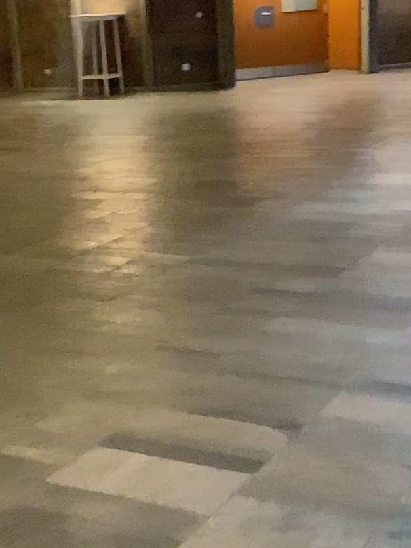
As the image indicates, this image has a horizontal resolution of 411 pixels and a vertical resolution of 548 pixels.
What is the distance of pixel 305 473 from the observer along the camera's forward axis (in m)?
3.42

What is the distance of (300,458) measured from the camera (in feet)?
11.6

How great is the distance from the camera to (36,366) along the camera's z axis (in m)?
4.47

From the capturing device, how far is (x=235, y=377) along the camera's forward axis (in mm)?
4278

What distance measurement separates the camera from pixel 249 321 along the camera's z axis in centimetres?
492

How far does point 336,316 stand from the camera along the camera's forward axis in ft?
16.2
